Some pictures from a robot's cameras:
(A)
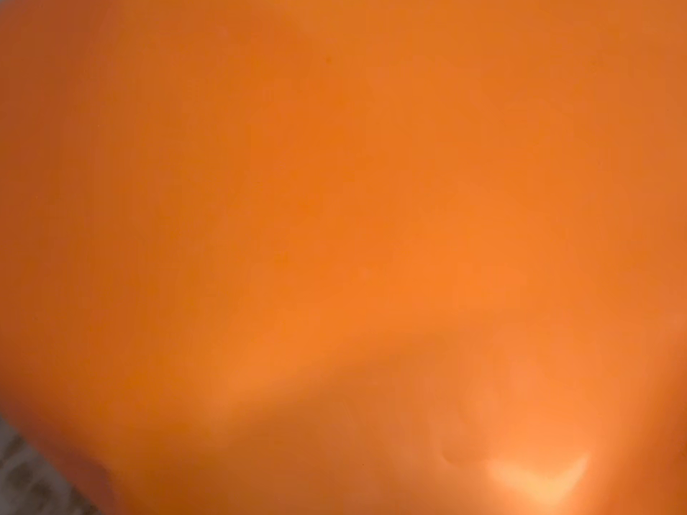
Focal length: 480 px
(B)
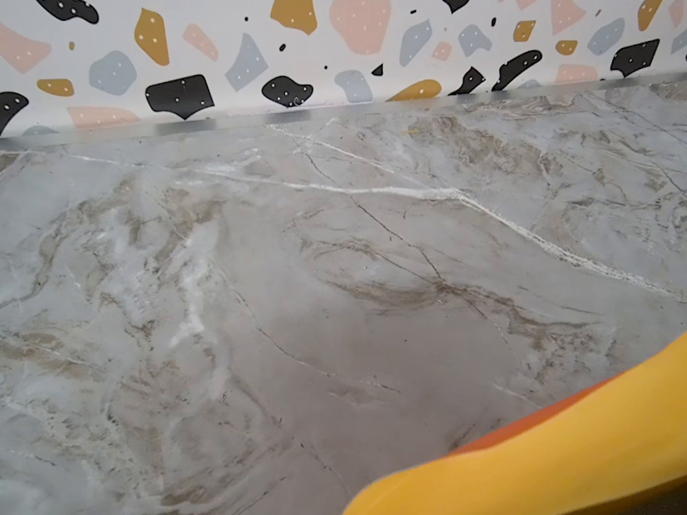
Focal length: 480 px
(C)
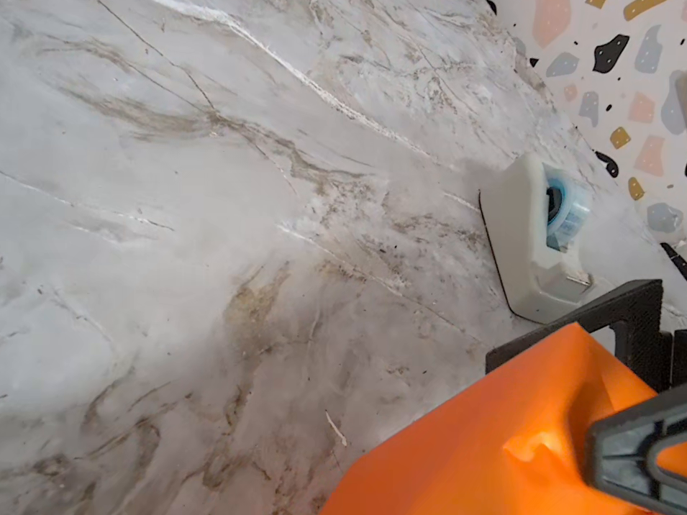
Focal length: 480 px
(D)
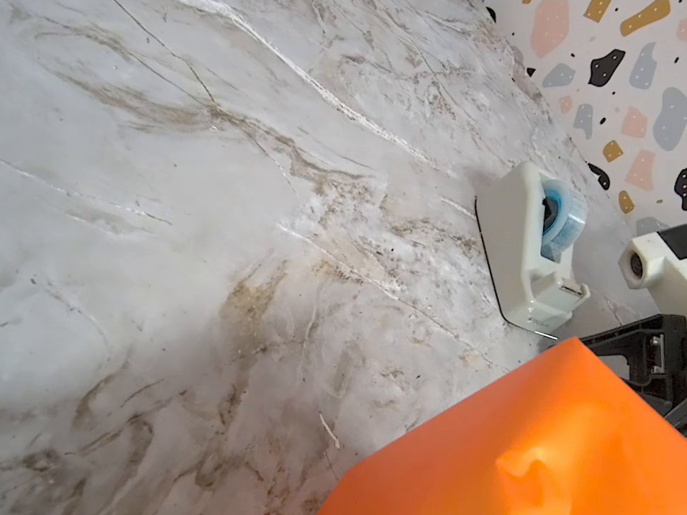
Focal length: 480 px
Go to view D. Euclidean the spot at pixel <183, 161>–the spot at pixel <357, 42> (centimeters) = 23
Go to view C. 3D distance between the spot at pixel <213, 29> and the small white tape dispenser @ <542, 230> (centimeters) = 27
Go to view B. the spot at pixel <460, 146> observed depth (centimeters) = 47
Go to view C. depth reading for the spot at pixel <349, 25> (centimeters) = 46
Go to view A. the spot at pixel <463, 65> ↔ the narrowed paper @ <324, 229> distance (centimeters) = 4
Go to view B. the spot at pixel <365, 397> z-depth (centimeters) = 29
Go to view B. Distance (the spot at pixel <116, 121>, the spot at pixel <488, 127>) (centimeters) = 34
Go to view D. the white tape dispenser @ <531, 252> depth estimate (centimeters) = 36
